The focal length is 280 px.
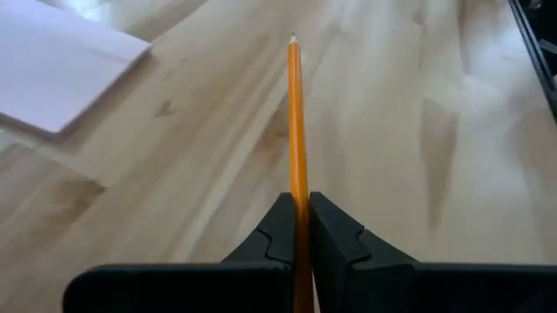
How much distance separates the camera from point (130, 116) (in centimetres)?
13.2

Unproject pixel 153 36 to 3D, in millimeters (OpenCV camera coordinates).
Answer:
(-77, -74, 169)

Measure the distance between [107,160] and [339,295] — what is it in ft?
0.34

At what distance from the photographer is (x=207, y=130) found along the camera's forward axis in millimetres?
142

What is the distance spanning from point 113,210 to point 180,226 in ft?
0.08

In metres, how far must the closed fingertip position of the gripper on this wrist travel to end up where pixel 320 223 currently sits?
0.03

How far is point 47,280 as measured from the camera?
8.9 centimetres

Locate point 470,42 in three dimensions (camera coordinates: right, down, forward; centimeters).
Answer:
(22.5, -13.8, 32.9)

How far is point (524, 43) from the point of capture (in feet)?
1.26

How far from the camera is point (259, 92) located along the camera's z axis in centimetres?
17.0

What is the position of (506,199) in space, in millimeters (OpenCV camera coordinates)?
(151, 27, 186)

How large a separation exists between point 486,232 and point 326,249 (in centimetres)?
14.1

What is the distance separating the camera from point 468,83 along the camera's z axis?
0.877ft

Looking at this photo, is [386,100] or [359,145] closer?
[359,145]

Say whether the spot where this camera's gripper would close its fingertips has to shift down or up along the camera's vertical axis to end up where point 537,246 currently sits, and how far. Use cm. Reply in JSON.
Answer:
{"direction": "down", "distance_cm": 3.4}

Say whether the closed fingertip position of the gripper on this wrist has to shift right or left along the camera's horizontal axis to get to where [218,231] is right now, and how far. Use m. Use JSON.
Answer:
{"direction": "left", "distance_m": 0.035}

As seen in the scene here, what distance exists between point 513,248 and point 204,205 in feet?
0.58

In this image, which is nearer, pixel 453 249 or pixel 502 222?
pixel 453 249

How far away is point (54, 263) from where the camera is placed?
9.2 centimetres

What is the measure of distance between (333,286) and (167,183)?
0.08m

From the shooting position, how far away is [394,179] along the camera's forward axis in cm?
16.3

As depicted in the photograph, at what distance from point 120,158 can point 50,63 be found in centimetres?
6.1

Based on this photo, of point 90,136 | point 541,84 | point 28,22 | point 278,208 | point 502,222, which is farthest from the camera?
point 541,84

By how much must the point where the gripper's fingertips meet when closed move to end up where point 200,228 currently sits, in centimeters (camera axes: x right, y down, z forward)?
(-4.2, 0.9, 0.4)

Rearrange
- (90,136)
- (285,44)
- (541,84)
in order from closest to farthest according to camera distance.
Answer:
(90,136) < (285,44) < (541,84)

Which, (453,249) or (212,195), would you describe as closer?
(212,195)

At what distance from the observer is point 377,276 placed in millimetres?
47
